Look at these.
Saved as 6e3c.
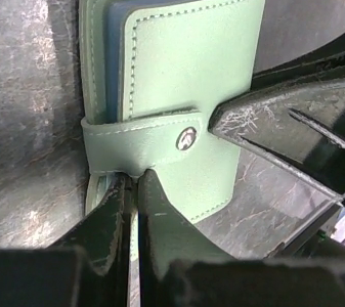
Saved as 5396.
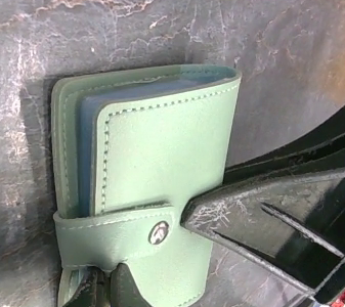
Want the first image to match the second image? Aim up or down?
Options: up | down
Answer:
up
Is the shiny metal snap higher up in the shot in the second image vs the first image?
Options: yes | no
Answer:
no
